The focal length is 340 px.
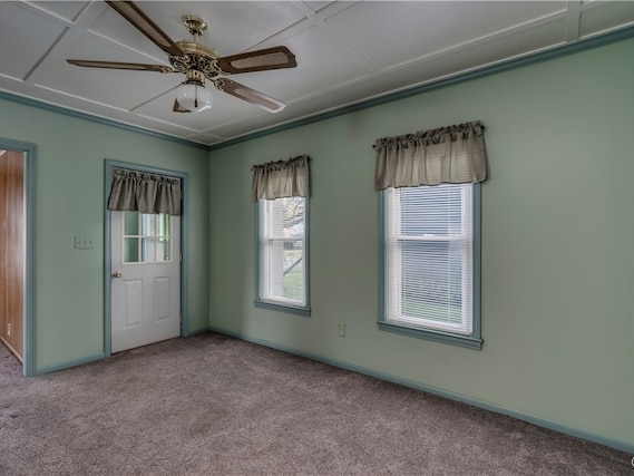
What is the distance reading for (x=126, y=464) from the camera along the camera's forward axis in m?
2.00

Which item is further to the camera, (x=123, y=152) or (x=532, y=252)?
(x=123, y=152)

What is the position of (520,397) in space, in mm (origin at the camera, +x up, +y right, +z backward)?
(-1146, 1468, -2433)

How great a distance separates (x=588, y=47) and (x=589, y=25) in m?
0.20

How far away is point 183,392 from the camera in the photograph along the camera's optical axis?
2.89 metres

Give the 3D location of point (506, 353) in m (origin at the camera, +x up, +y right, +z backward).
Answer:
(-0.85, 1.40, -2.50)

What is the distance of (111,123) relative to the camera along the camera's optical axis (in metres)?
3.74

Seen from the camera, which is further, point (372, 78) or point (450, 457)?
point (372, 78)

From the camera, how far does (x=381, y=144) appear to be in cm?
305

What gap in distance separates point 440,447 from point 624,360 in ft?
4.13

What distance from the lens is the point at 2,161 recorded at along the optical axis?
4235mm

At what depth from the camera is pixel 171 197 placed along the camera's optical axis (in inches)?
170

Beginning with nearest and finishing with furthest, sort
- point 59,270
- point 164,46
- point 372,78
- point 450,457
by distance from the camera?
1. point 164,46
2. point 450,457
3. point 372,78
4. point 59,270

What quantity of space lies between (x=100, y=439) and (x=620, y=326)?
339cm

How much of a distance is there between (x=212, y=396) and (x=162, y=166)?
2.81 m

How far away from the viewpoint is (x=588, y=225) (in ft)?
7.20

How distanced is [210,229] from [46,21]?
296 centimetres

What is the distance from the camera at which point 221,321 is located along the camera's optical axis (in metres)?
4.64

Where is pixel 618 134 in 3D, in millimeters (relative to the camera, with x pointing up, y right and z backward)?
(648, 1889, -2109)

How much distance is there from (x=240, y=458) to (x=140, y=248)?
9.62 ft

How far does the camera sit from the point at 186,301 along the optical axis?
14.8 ft

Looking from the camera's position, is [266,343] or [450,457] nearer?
[450,457]

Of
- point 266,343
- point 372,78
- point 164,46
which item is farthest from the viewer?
point 266,343
